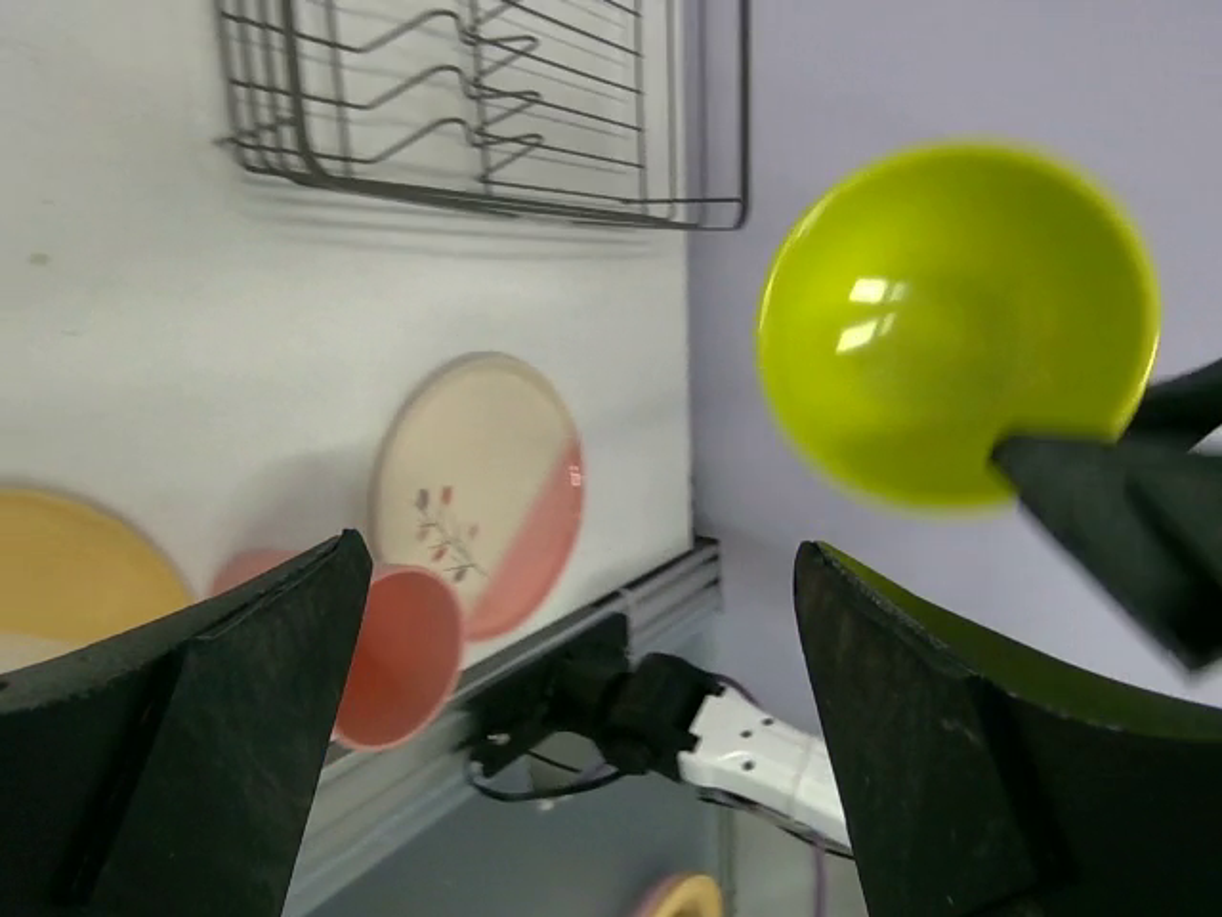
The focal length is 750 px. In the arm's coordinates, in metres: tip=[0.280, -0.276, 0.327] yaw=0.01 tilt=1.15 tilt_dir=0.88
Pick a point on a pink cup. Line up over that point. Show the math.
Pink cup: at (405, 669)
Where the gripper would land: (16, 454)
Error right in the picture ≈ 0.133 m
Error up in the picture ≈ -0.116 m
Picture right, in the arm's axes = (cos(yaw), sin(yaw)) = (cos(0.01), sin(0.01)) = (1.000, 0.010)
Picture up, in the arm's axes = (-sin(yaw), cos(yaw)) = (-0.010, 1.000)
Move = error right · picture right + error up · picture up = 0.133 · (1.000, 0.010) + (-0.116) · (-0.010, 1.000) = (0.134, -0.115) m
Target = tip + move = (0.280, -0.276) + (0.134, -0.115) = (0.414, -0.391) m
Length of the move = √(0.134² + (-0.115)²) = 0.177 m
Lined up before moving (within 0.02 m)? 0.177 ≥ 0.02, so no
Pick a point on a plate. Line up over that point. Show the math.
Plate: at (482, 472)
Where the gripper would land: (16, 454)
Error right in the picture ≈ 0.279 m
Error up in the picture ≈ -0.032 m
Picture right, in the arm's axes = (cos(yaw), sin(yaw)) = (cos(0.01), sin(0.01)) = (1.000, 0.010)
Picture up, in the arm's axes = (-sin(yaw), cos(yaw)) = (-0.010, 1.000)
Move = error right · picture right + error up · picture up = 0.279 · (1.000, 0.010) + (-0.032) · (-0.010, 1.000) = (0.279, -0.029) m
Target = tip + move = (0.280, -0.276) + (0.279, -0.029) = (0.559, -0.305) m
Length of the move = √(0.279² + (-0.029)²) = 0.281 m
Lined up before moving (within 0.02 m)? 0.281 ≥ 0.02, so no
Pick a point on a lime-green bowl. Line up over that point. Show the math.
Lime-green bowl: at (961, 300)
Where the gripper would land: (16, 454)
Error right in the picture ≈ 0.156 m
Error up in the picture ≈ 0.062 m
Picture right, in the arm's axes = (cos(yaw), sin(yaw)) = (cos(0.01), sin(0.01)) = (1.000, 0.010)
Picture up, in the arm's axes = (-sin(yaw), cos(yaw)) = (-0.010, 1.000)
Move = error right · picture right + error up · picture up = 0.156 · (1.000, 0.010) + 0.062 · (-0.010, 1.000) = (0.155, 0.064) m
Target = tip + move = (0.280, -0.276) + (0.155, 0.064) = (0.435, -0.212) m
Length of the move = √(0.155² + 0.064²) = 0.168 m
Lined up before moving (within 0.02 m)? 0.168 ≥ 0.02, so no
